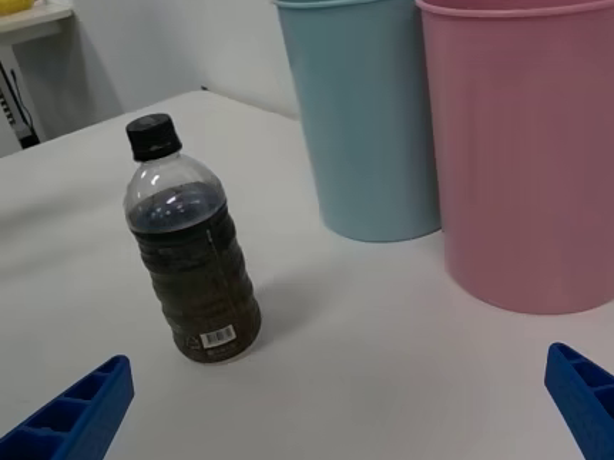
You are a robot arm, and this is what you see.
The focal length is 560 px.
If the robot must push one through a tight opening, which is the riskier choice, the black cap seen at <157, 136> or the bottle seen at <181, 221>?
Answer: The bottle
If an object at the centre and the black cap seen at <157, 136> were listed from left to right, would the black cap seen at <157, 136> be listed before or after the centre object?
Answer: Before
